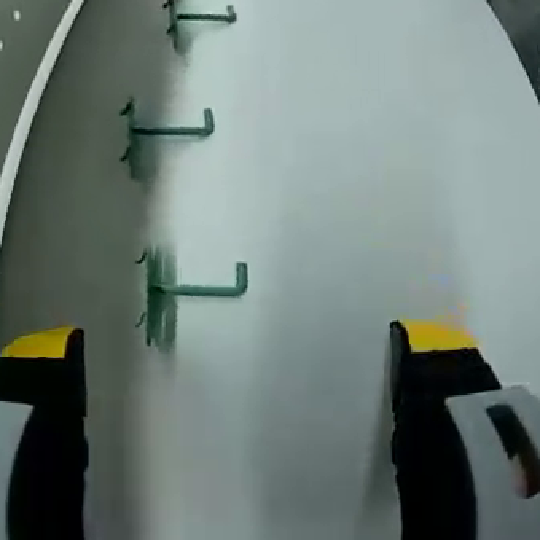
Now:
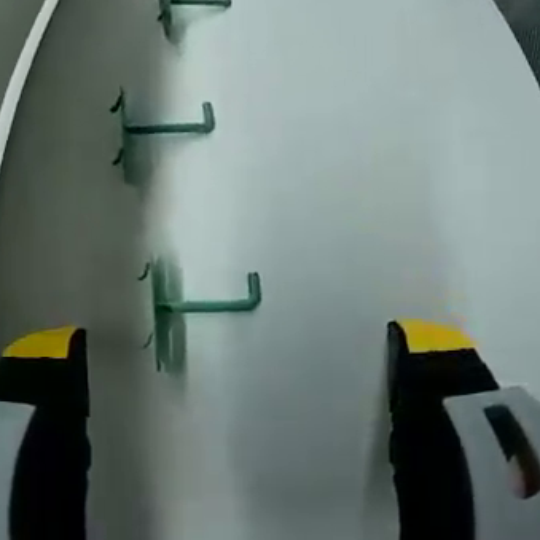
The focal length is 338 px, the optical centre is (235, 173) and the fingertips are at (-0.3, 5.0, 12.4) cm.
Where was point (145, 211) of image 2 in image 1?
[148, 204]
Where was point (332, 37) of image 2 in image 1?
[331, 49]
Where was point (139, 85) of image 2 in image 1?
[147, 91]
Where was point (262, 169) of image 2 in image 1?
[256, 170]
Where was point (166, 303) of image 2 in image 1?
[159, 285]
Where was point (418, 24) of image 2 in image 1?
[416, 37]
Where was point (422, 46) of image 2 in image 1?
[419, 59]
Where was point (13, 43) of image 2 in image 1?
[36, 49]
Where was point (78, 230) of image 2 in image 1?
[86, 220]
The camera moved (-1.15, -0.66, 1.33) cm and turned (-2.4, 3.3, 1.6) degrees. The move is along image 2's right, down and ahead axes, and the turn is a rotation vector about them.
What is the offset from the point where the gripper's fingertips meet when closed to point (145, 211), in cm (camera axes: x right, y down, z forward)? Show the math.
Match in image 1: (148, 204)
Lens distortion: small
Corrected for the turn = (148, 204) rotated by (2.4, -3.3, -1.6) degrees = (128, 193)
Shift in y = 193 − 211 = -18 px
Pixels from centre = 193 − 173 = 20 px
Depth = (focal length × move down − pixels from centre × move ahead) / shift = (338 × (-0.66) − 20 × 1.33) / (-18) = (-223.08 − 26.6) / (-18) = -249.68 / (-18) = 13.9 cm
Right of the camera = (x − centre x) × depth / focal length = (145 − 235) × 13.9 / 338 = -3.7 cm
Down from the camera = (y − centre y) × depth / focal length = (211 − 173) × 13.9 / 338 = 1.6 cm
Offset = (right, down, depth) − fingertips = (-3.7, 1.6, 13.9) − (-0.3, 5.0, 12.4) = (-3.4, -3.4, 1.5) cm
Between the fingers? no
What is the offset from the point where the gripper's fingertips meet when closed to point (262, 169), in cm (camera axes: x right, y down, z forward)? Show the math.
Match in image 1: (256, 170)
Lens distortion: small
Corrected for the turn = (256, 170) rotated by (2.4, -3.3, -1.6) degrees = (236, 156)
Shift in x = 236 − 262 = -26 px
Pixels from centre = 236 − 235 = 1 px
Depth = (focal length × move right − pixels from centre × move ahead) / shift = (338 × (-1.15) − 1 × 1.33) / (-26) = (-388.7 − 1.33) / (-26) = -390.03 / (-26) = 15.0 cm
Right of the camera = (x − centre x) × depth / focal length = (262 − 235) × 15.0 / 338 = 1.2 cm
Down from the camera = (y − centre y) × depth / focal length = (169 − 173) × 15.0 / 338 = -0.2 cm
Offset = (right, down, depth) − fingertips = (1.2, -0.2, 15.0) − (-0.3, 5.0, 12.4) = (1.5, -5.2, 2.6) cm
Between the fingers? no
